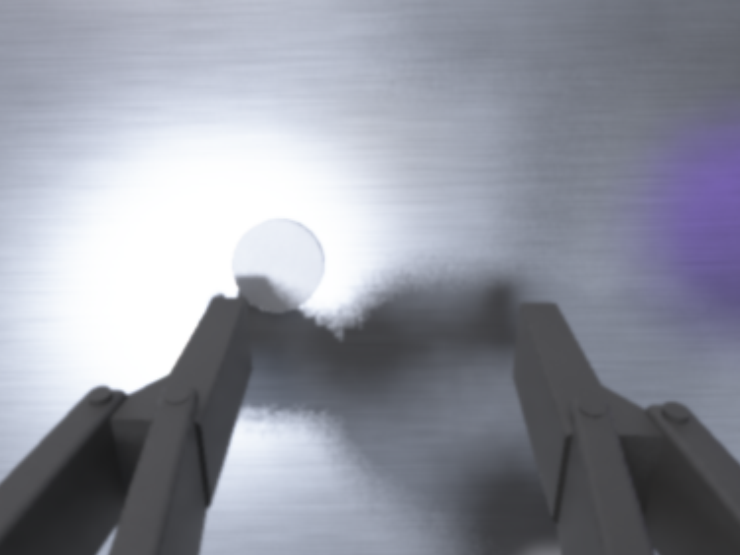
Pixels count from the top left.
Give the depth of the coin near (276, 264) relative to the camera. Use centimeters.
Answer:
17.7 cm.
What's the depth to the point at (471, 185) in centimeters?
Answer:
17.6 cm.
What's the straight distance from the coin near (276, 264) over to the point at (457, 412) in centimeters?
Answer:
6.4 cm.
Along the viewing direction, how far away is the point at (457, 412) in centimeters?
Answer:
18.7 cm.
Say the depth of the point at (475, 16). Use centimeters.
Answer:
16.9 cm.
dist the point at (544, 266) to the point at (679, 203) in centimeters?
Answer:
4.0 cm.
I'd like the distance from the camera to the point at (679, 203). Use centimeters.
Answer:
17.8 cm.
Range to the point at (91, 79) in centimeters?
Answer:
17.0 cm.
